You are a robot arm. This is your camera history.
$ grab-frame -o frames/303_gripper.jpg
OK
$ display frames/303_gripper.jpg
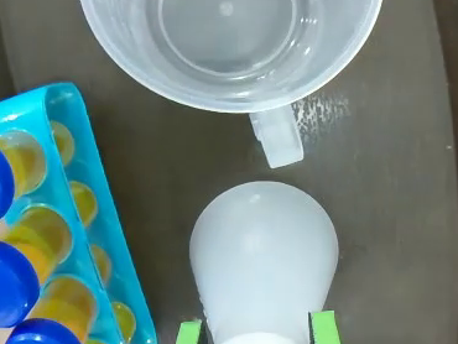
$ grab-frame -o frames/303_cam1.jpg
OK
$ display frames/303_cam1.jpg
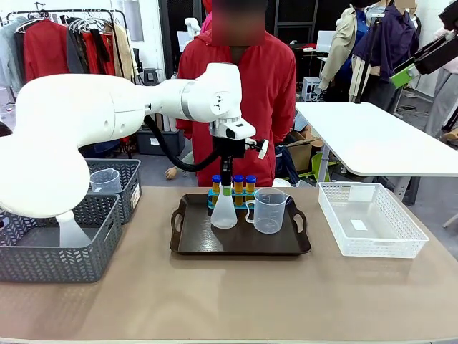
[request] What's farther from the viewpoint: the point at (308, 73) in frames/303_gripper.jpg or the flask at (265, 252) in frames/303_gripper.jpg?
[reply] the flask at (265, 252) in frames/303_gripper.jpg
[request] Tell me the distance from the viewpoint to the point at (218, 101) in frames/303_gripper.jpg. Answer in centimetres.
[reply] 13.4 centimeters
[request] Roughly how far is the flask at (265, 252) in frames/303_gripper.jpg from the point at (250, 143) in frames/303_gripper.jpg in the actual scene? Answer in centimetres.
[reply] 8.1 centimeters
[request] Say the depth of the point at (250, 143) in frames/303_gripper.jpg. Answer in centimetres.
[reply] 25.4 centimeters
